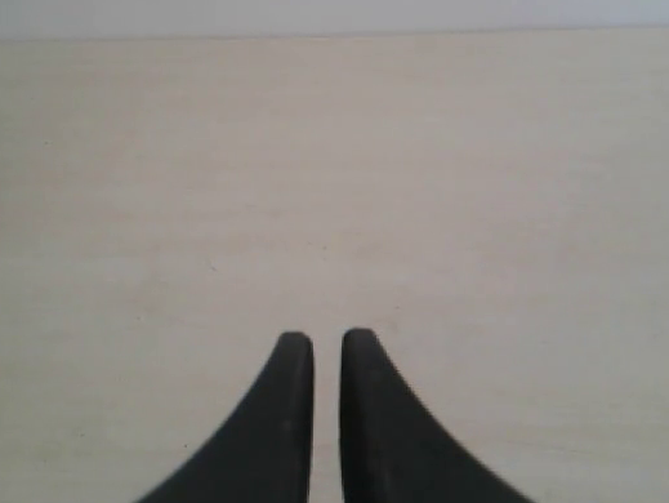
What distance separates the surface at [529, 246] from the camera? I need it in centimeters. Approximately 39.5 centimeters
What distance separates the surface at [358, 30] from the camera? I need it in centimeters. Approximately 64.6 centimeters
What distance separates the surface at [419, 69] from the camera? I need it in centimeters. Approximately 58.4 centimeters
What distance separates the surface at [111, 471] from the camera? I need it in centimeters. Approximately 29.5 centimeters
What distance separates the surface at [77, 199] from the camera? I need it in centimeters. Approximately 45.0 centimeters
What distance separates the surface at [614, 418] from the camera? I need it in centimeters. Approximately 30.6 centimeters
